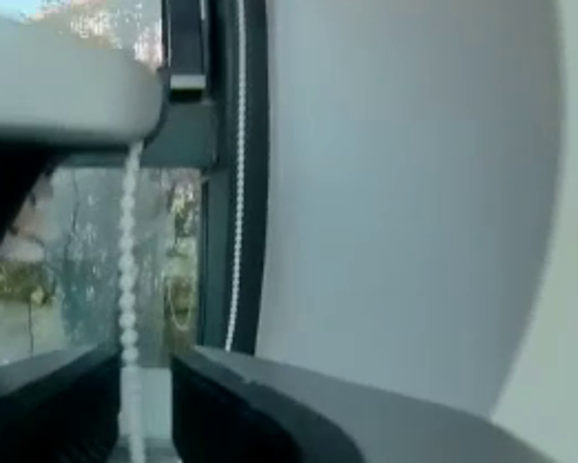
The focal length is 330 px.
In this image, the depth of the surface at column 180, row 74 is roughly 10.5 in.
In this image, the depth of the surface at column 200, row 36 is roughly 10.5 in.
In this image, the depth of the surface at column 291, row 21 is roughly 8.9 in.
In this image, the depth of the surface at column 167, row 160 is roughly 11.8 in.
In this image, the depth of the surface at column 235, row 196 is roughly 11.4 in.
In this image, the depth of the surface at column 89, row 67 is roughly 2.4 in.
